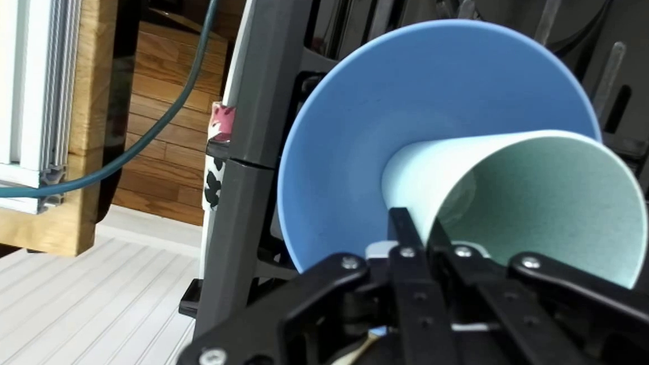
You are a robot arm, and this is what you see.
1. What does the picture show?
A black robot gripper is at a pale green cup that sits over a round blue dish, with a wooden floor and white paneling off to the left.
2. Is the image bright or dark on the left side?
Mostly bright, with some dark areas
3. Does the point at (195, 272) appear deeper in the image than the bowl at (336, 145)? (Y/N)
Y
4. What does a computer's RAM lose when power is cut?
Its stored data
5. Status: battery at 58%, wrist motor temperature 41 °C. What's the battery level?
The battery is at 58%.
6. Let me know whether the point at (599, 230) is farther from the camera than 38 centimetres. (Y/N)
N
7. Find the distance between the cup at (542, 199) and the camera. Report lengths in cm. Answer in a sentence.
That's 18.8 centimetres.
